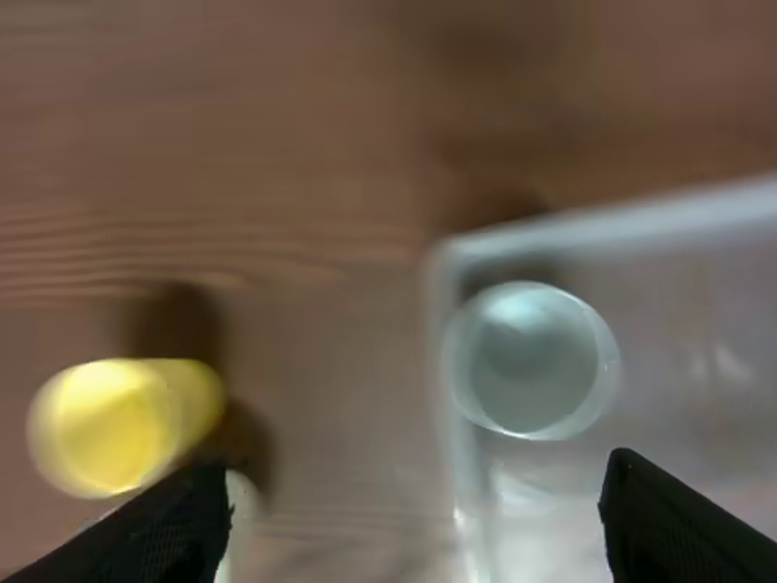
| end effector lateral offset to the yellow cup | left 16.7 centimeters |
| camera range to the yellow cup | 31.2 centimeters |
